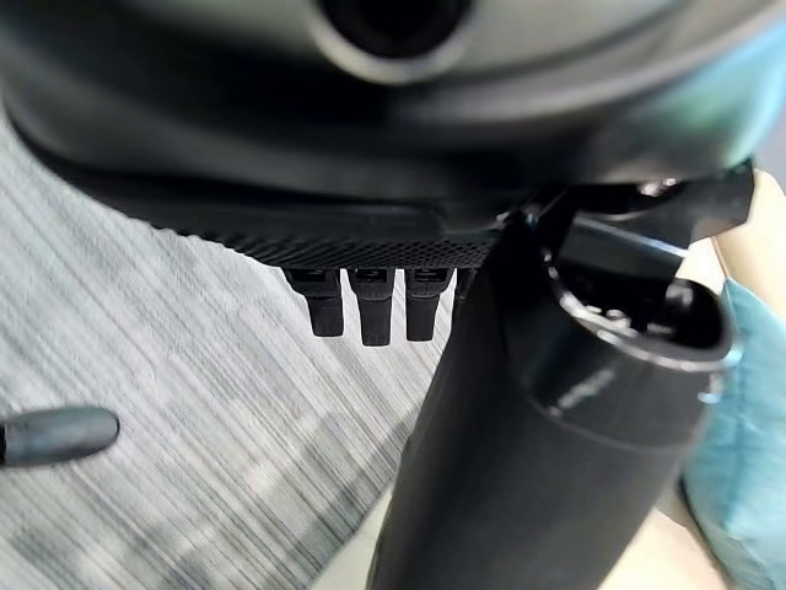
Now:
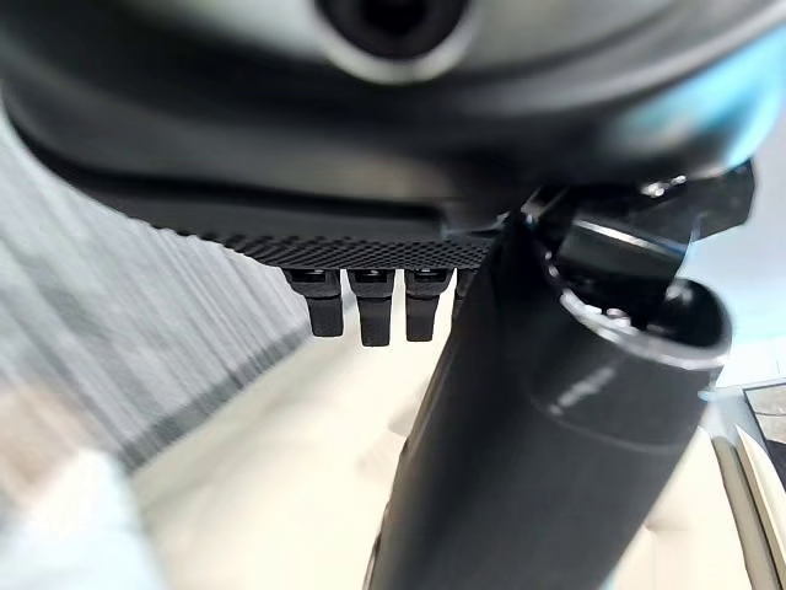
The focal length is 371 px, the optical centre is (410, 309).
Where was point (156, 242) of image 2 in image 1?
hidden
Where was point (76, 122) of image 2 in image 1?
on the gripper
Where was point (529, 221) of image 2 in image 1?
on the gripper
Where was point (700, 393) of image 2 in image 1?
on the gripper
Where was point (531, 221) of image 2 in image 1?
on the gripper
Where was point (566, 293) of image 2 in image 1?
on the gripper
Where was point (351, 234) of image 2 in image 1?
on the gripper
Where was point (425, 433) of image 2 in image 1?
on the gripper
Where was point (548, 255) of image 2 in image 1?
on the gripper
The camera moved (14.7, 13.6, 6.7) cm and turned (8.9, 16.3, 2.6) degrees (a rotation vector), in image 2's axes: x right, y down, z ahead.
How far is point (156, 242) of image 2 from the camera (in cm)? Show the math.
Same point in image 1: hidden, so can't triangulate
Depth ≈ 72.2 cm
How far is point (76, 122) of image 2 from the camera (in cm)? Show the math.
Same point in image 1: it moves with the camera, so can't triangulate
Depth ≈ 5.0 cm
